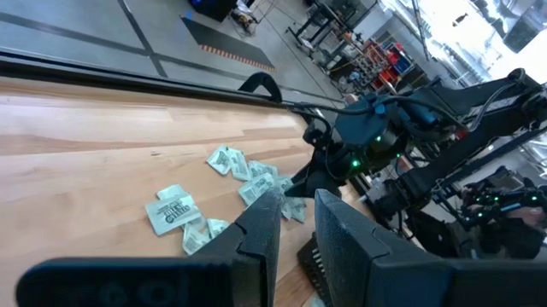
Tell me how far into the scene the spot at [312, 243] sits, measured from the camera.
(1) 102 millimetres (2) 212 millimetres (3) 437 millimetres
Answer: (3) 437 millimetres
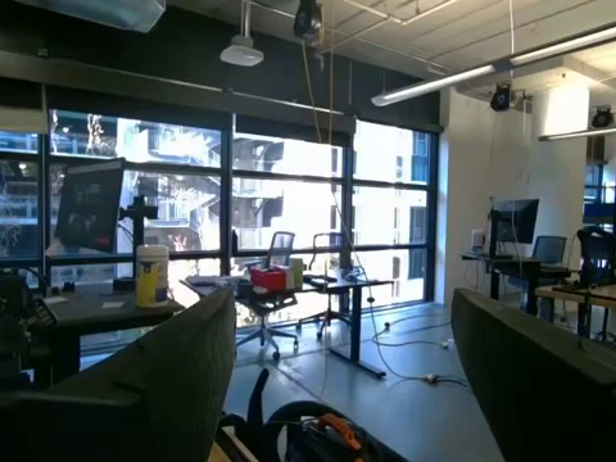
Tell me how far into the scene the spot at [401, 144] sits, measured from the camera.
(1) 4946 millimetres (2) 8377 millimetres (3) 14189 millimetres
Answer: (1) 4946 millimetres
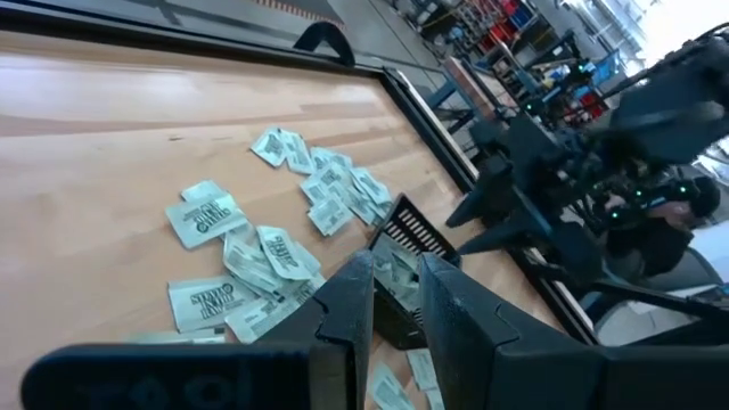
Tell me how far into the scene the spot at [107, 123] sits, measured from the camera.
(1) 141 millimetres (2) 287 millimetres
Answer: (2) 287 millimetres
